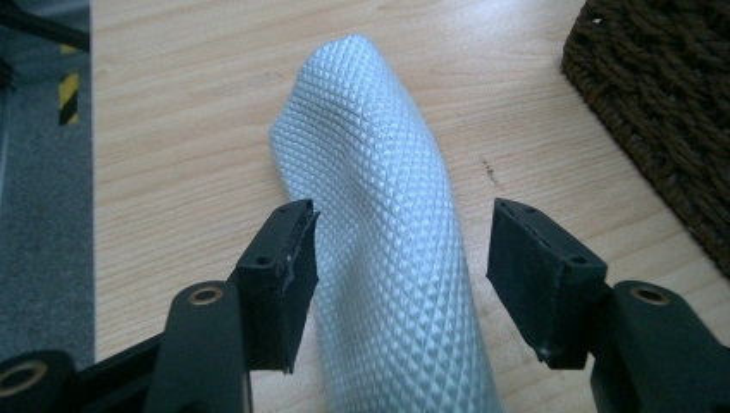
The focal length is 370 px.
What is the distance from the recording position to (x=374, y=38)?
19.9 centimetres

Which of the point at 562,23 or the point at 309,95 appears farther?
the point at 562,23

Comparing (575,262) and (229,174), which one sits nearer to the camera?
(575,262)

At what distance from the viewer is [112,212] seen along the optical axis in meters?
0.161

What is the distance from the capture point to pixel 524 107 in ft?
0.571

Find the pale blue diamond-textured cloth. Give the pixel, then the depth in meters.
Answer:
[388, 224], 0.100 meters

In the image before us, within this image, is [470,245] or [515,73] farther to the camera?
[515,73]

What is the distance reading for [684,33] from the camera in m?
0.122

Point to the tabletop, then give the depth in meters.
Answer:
(190, 129), 0.178 meters

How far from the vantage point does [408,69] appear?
0.188 meters

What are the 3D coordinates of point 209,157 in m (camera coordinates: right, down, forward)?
(-0.071, -0.022, 0.171)

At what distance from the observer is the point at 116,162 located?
0.565 feet

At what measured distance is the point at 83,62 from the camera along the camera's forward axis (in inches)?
40.19

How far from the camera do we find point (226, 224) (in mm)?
156

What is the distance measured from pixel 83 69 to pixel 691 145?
1.295 metres

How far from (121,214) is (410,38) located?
0.537ft

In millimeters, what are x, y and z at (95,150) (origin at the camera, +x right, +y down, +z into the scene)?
(-128, -26, 176)

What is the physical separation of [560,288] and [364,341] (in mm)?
40
